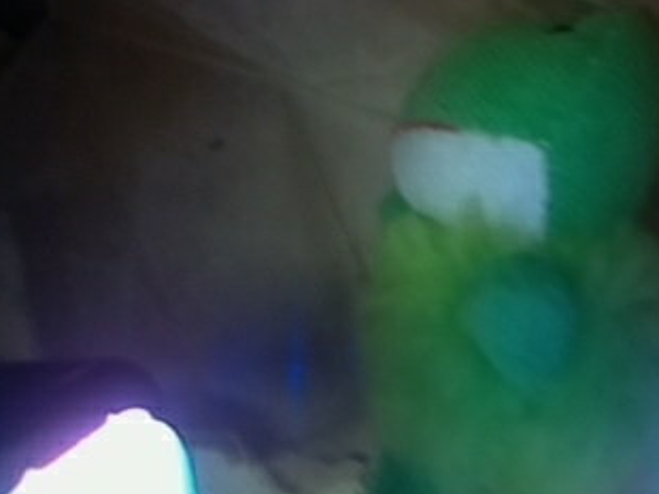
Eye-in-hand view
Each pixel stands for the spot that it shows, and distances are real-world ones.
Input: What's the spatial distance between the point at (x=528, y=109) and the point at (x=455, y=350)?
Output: approx. 1.1 inches
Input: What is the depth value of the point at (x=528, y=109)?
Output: approx. 3.1 inches
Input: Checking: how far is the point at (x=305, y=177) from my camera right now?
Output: approx. 4.5 inches
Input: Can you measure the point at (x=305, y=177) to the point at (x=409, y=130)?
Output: approx. 1.1 inches
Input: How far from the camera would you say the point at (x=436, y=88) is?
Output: approx. 3.5 inches
